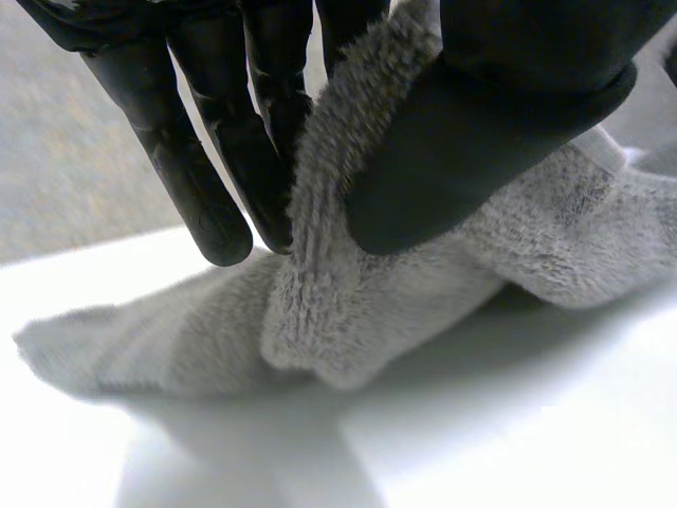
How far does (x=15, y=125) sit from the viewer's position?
56.3 cm

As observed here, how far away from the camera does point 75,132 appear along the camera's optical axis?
59.2 cm

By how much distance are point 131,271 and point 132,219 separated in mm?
141

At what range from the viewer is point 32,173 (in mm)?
585

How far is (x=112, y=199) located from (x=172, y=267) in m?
0.186

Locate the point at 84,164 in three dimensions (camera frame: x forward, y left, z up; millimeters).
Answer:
(607, 376, 137)

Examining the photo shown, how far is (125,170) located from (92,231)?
106 mm

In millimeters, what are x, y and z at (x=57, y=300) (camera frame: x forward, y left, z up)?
(492, 337, -51)

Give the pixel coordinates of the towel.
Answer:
(349, 307)

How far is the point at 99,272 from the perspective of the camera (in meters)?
0.552

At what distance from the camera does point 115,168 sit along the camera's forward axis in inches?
24.55

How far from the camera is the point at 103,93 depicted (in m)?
0.591

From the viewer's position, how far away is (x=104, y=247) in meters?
0.632

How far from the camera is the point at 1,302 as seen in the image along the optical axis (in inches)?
19.77

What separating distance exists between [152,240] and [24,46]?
299mm
